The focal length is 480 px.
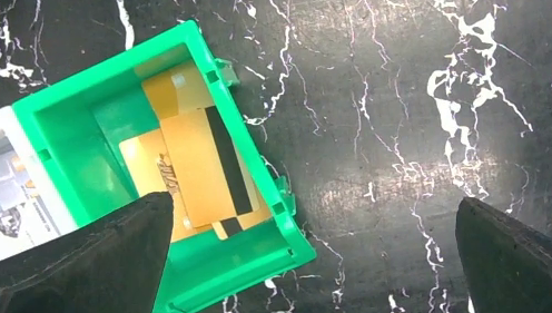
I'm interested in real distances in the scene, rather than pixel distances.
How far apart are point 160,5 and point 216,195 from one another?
0.480 ft

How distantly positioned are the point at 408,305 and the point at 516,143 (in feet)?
0.512

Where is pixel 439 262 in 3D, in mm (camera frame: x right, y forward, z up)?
(132, 378, -85)

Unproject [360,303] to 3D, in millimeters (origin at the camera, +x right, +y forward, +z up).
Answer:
(69, 387, -119)

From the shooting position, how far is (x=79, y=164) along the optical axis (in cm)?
32.2

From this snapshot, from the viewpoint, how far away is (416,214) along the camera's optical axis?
14.68 inches

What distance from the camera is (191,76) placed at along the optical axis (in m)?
0.361

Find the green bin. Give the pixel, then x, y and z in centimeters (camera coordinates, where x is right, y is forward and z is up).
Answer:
[74, 139], at (-13.1, 32.6, 1.1)

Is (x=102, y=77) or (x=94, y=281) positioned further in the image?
(x=102, y=77)

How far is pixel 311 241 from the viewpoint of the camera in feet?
1.251

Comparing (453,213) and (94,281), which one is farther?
(453,213)

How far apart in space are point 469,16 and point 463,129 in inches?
3.37

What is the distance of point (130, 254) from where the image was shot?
12.2cm

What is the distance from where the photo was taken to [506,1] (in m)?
0.343

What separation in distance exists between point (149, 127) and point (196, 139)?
0.037m

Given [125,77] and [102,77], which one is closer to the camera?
[102,77]

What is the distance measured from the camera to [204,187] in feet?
1.217

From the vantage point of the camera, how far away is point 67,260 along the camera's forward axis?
0.096m
